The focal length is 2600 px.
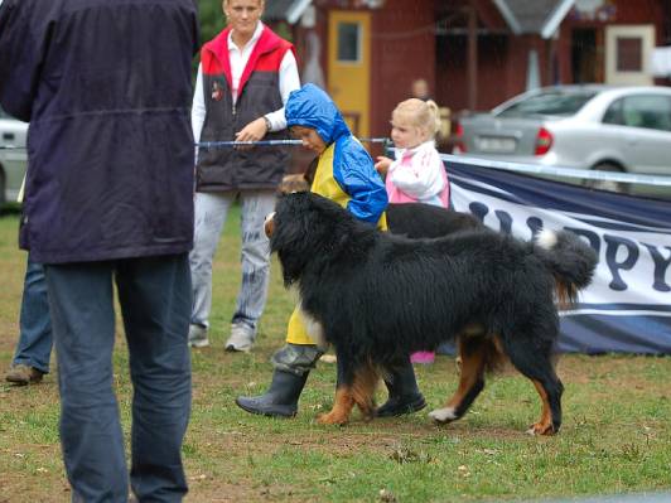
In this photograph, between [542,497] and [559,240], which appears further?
[559,240]

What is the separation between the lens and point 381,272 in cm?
1206

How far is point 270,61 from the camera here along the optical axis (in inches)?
637

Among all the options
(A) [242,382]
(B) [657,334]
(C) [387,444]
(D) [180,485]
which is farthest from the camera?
(B) [657,334]

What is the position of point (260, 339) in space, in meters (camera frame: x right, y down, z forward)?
(-0.52, 0.61, 18.04)

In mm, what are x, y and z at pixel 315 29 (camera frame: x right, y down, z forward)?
(-347, -3939, 46052)

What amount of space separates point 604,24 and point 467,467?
41485mm

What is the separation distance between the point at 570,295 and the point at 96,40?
4885 millimetres

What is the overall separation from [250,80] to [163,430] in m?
7.69

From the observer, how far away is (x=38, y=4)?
7986 millimetres

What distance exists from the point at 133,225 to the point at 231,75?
8179mm

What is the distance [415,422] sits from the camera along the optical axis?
13.0 meters

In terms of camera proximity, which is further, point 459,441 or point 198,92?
point 198,92

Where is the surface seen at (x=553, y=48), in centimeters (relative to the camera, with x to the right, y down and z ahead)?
(415, -387, 4947)

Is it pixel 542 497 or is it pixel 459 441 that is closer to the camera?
pixel 542 497

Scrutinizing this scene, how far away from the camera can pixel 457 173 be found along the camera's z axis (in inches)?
680

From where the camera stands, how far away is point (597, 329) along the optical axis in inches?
690

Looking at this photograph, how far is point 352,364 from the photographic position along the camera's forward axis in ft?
40.0

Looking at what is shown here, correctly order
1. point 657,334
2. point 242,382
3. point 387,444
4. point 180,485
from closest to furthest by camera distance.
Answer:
point 180,485 < point 387,444 < point 242,382 < point 657,334

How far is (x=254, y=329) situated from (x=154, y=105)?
8807mm

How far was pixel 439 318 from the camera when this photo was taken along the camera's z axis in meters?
12.0

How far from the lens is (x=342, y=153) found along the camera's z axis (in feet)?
41.4

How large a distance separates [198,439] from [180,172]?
142 inches
